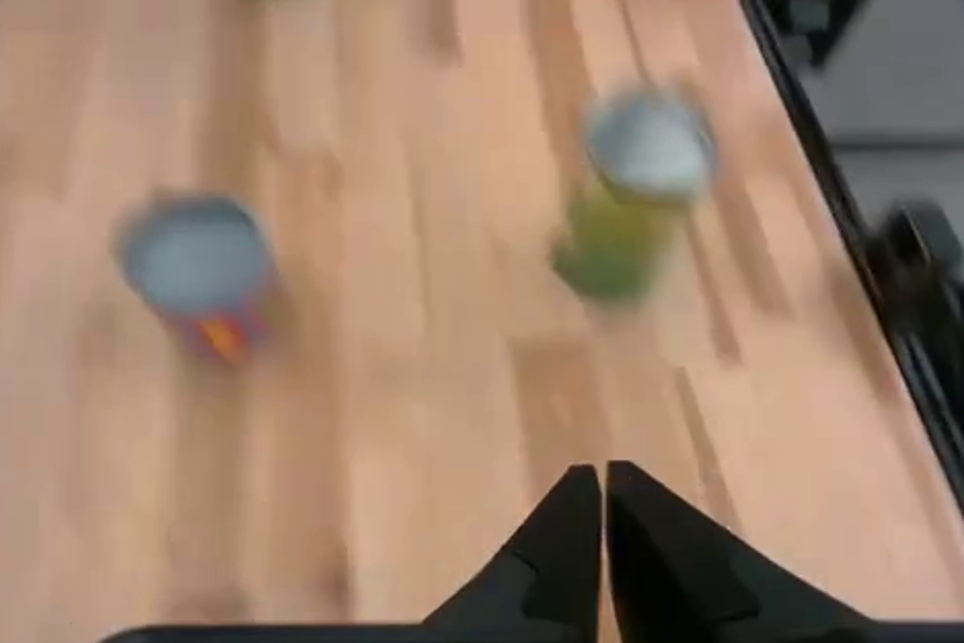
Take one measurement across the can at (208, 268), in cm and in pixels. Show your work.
Actual size ≈ 5.8 cm
Edges: (162, 315), (255, 222)
Size in pixels = √((255 - 162)² + (315 - 222)²) = 132 px
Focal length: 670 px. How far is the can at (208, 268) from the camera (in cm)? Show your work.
Distance = focal length × actual size / size in pixels = 670 × 5.8 / 132 = 29.4 cm
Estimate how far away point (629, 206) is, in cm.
31.5
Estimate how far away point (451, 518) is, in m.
0.315
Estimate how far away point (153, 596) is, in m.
0.282
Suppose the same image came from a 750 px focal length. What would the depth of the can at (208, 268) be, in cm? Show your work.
Distance = focal length × actual size / size in pixels = 750 × 5.8 / 132 = 33.0 cm
